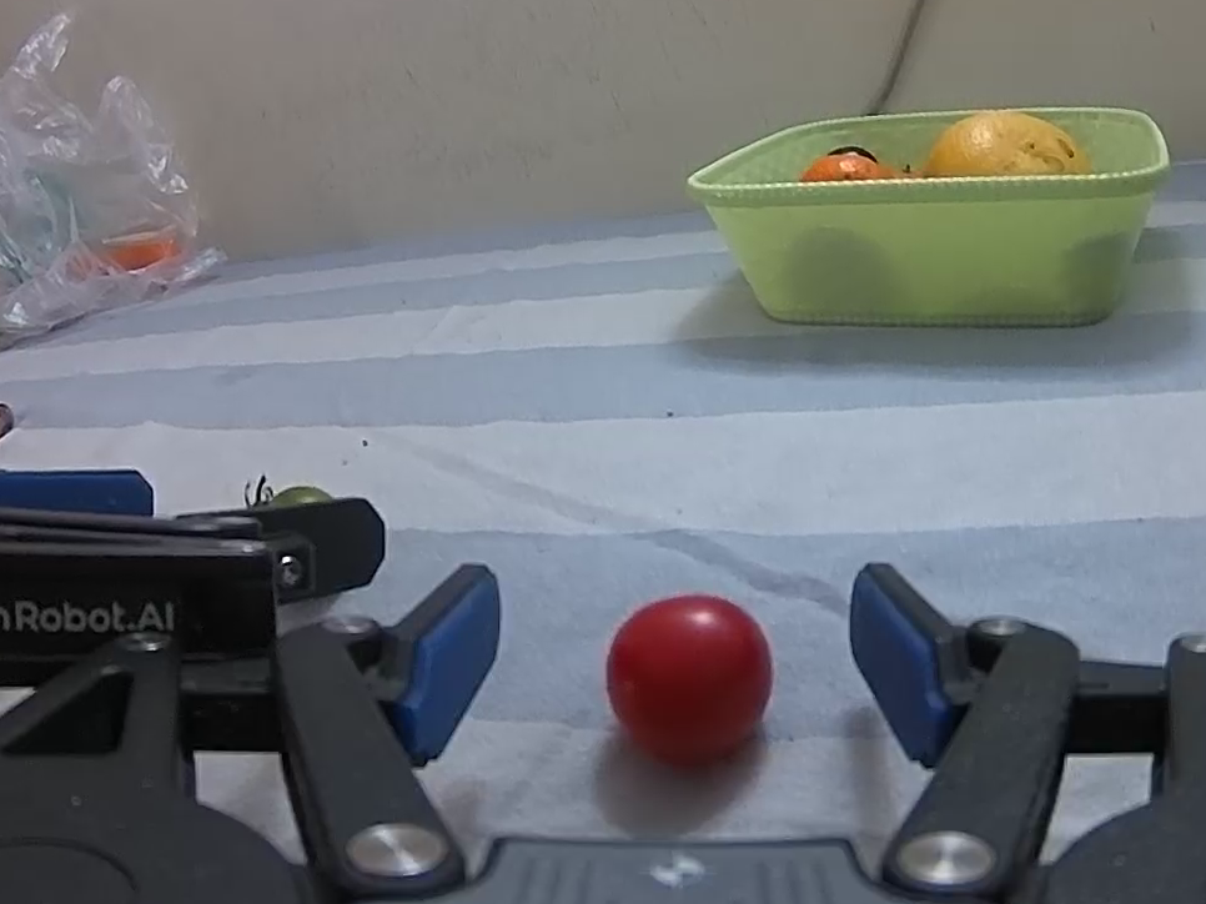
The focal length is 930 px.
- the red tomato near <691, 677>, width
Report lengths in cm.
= 3
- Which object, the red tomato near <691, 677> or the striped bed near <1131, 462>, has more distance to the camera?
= striped bed
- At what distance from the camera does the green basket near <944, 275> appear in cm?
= 30
